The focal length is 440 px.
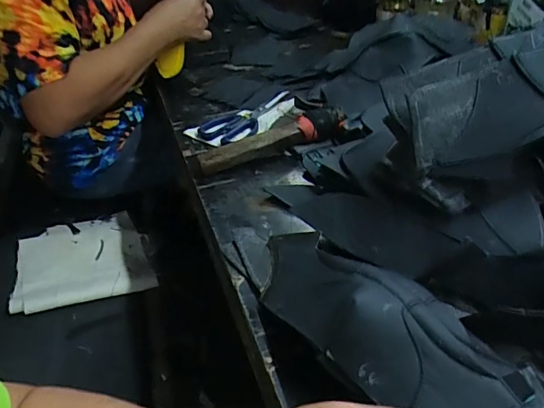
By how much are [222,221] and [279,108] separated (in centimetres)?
24.3

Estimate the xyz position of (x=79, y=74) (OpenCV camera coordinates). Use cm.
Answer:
(-29.9, -20.1, 69.0)

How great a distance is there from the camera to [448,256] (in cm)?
40.6

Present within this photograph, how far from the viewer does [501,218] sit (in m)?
0.409

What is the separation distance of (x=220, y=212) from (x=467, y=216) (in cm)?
28.1

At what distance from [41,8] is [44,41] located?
0.055 metres

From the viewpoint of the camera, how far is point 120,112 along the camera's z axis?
0.893 metres

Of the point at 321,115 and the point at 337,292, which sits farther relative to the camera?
the point at 321,115

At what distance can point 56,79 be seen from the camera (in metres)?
0.675

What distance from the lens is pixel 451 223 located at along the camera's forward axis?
411mm

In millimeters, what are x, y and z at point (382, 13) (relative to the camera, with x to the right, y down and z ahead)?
(190, -327, 764)

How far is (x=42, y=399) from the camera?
299 millimetres

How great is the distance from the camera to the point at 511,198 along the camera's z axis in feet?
1.349

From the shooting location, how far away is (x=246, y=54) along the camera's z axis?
0.862 metres

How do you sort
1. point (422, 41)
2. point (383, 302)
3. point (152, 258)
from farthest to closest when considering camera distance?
point (152, 258), point (422, 41), point (383, 302)

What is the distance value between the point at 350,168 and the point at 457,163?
10.9 cm

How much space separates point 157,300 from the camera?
29.65 inches

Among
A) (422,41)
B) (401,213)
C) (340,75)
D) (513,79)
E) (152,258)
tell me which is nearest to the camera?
(513,79)

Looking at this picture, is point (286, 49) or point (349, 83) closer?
point (349, 83)

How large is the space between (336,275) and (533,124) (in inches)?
8.35

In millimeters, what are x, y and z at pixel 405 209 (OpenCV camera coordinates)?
(130, 5, 435)

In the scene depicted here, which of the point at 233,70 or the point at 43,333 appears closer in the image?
the point at 43,333

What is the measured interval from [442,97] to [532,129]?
79 mm
